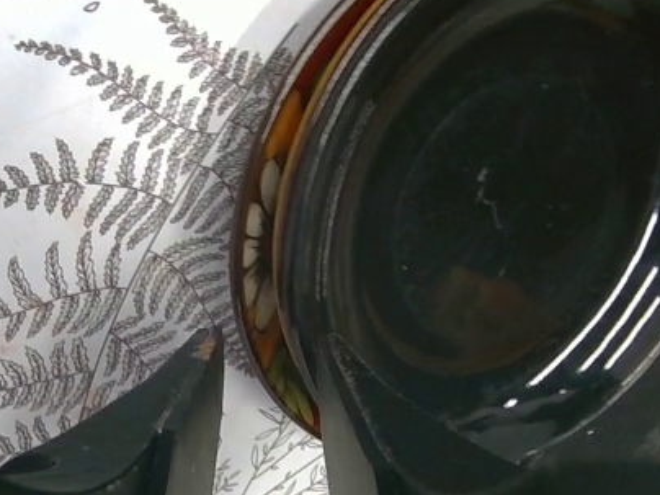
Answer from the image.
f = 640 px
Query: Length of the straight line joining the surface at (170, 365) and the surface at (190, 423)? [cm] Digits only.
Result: 2.7
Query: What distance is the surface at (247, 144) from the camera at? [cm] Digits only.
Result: 16.0
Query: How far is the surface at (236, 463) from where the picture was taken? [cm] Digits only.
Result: 19.7
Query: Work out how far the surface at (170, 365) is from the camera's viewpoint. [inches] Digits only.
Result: 4.6
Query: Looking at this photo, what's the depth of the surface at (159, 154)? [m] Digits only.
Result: 0.151
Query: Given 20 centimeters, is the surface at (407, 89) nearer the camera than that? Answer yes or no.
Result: yes
